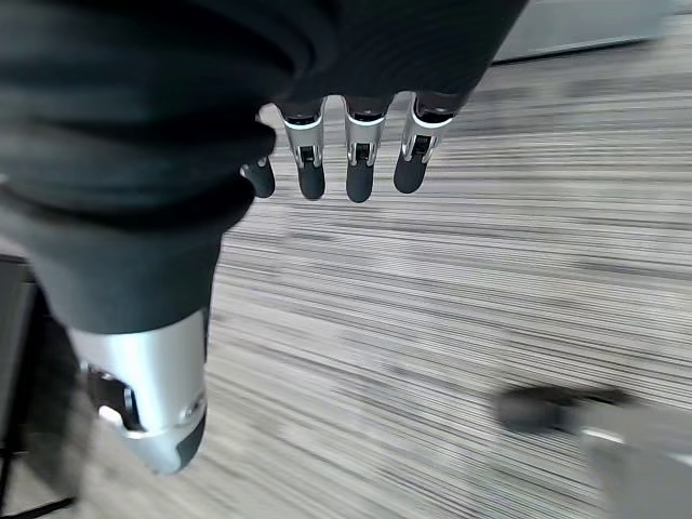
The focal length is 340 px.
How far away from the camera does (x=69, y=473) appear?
3.015 ft

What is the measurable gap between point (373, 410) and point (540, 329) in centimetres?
29.1

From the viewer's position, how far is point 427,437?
1.790ft

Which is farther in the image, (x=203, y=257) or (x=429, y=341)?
(x=429, y=341)

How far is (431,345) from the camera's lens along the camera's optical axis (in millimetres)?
559

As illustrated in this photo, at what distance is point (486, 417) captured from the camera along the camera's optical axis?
513mm

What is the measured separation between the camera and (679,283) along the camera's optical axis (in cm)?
43.6

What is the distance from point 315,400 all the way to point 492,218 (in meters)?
0.442

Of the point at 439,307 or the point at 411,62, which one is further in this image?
the point at 439,307

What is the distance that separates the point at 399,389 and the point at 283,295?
288 mm

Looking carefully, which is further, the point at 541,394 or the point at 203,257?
the point at 541,394

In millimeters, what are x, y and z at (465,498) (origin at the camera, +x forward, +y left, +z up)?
(512, -203, -333)

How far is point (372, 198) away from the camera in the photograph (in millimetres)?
636

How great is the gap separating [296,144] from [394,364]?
49.7 cm

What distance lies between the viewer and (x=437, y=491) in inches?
20.84

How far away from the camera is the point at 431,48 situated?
68 millimetres

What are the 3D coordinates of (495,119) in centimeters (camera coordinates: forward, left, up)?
(55.2, -26.8, 25.2)

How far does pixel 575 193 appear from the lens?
0.495 m

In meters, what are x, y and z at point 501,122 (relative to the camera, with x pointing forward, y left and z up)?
(0.548, -0.274, 0.245)

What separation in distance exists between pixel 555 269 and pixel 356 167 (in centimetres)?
45.4

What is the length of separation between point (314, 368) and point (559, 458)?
396 millimetres
